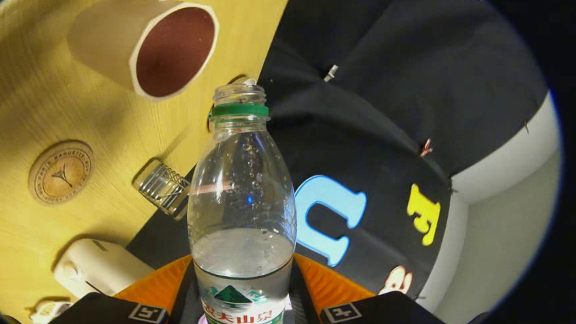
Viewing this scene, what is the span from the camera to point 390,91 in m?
0.904

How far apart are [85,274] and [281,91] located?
3.192 ft

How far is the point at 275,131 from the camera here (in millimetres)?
802

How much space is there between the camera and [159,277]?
88mm

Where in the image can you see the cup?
(146, 46)

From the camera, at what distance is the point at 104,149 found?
208mm

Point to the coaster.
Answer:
(61, 172)

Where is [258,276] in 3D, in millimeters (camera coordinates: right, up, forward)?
(-12, -64, 92)

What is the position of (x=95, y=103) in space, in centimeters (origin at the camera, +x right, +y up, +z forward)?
(-20.4, 7.7, 15.8)

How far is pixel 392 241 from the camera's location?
31.54 inches

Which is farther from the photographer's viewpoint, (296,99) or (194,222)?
(296,99)

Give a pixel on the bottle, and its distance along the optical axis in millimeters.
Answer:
(241, 209), 95 millimeters

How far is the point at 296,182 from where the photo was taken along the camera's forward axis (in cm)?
73.2

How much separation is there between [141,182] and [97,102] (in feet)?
0.648

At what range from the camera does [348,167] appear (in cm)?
85.3

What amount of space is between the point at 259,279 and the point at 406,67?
3.353ft

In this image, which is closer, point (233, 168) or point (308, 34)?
point (233, 168)

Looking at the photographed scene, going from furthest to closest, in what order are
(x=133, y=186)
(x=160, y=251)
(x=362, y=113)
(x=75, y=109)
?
(x=362, y=113)
(x=160, y=251)
(x=133, y=186)
(x=75, y=109)

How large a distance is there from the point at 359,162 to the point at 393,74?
48.8cm

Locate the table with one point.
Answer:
[8,96]

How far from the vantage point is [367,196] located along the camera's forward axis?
0.833 metres
